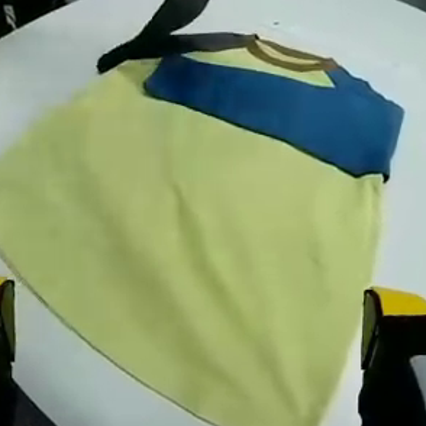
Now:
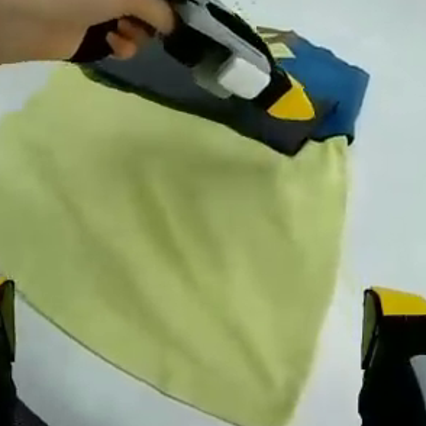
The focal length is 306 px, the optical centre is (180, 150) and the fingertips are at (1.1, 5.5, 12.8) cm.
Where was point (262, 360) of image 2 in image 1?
[288, 384]
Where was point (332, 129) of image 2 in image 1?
[369, 166]
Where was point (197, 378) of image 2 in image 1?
[222, 398]
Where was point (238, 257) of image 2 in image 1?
[271, 284]
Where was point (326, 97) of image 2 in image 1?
[363, 131]
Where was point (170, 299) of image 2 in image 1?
[201, 320]
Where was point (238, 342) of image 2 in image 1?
[265, 367]
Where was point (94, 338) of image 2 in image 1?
[122, 354]
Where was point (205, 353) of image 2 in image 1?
[231, 374]
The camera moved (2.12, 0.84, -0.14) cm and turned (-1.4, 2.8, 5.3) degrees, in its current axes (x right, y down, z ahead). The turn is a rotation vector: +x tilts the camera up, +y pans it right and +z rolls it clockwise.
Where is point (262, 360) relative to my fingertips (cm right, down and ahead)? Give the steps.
Same point in image 1: (288, 384)
Lens distortion: too large to triangulate
Depth by eye ≈ 14.4 cm
Right of the camera ≈ 4.8 cm
Down from the camera ≈ 12.3 cm
From the fingertips = (right, down, depth) - fingertips = (4.8, 12.3, 14.4) - (1.1, 5.5, 12.8) = (3.7, 6.8, 1.6) cm
Is that point where the fingertips would close? no
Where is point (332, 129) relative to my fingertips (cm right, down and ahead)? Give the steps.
Same point in image 1: (369, 166)
Lens distortion: too large to triangulate
Depth by eye ≈ 25.5 cm
Right of the camera ≈ 13.9 cm
Down from the camera ≈ -1.9 cm
From the fingertips = (right, down, depth) - fingertips = (13.9, -1.9, 25.5) - (1.1, 5.5, 12.8) = (12.8, -7.4, 12.7) cm
Is that point where the fingertips would close? no
